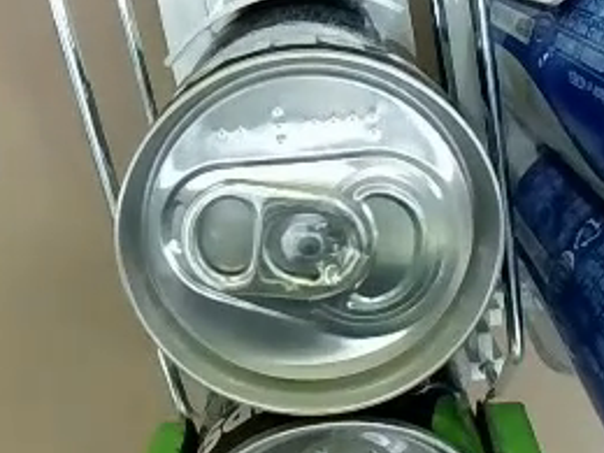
> quick check: pixel (193, 265) or pixel (489, 42) closer to cam? Answer in a sentence.
The nearer to the camera, of pixel (193, 265) and pixel (489, 42), is pixel (193, 265).
> Measure how far pixel (131, 26) and pixel (259, 421) are from each other. Measure in cm. Round it. Tell me briefly.
Straight-line distance, pixel (131, 26) to pixel (259, 421): 13 cm.
> please estimate depth for pixel (465, 437)
Measure in cm. Round it. Answer in a sentence.
Pixel (465, 437) has a depth from the camera of 13 cm.
> Which is closer to the camera if you compare pixel (259, 421) and pixel (131, 26)? Answer in a sentence.
Between pixel (259, 421) and pixel (131, 26), the lens is nearest to pixel (259, 421).
> How far off is pixel (461, 282) from whoever took this picture? Measure in cm. Round it. Answer in a sentence.
From where the picture was taken, pixel (461, 282) is about 11 cm away.
> Find the depth of pixel (479, 161). Measure in cm. Round it. Answer in a sentence.
Looking through the camera, pixel (479, 161) is about 11 cm away.
> Estimate the true distance between pixel (461, 282) and pixel (489, 42). Measure in cm. Round it. Answer in a sentence.
As the crow flies, pixel (461, 282) to pixel (489, 42) is 12 cm.
